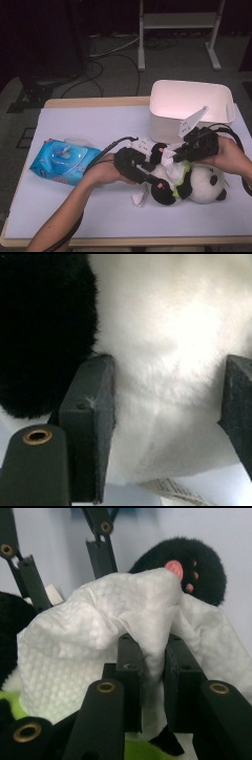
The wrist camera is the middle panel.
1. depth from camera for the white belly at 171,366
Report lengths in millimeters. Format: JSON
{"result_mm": 101}
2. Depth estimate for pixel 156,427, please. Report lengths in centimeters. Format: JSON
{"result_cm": 10.6}
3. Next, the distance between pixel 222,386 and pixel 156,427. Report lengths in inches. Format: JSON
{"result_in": 1.0}
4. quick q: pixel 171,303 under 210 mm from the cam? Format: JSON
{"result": true}
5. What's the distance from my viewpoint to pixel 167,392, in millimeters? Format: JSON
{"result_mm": 103}
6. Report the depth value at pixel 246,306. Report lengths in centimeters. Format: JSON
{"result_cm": 9.5}
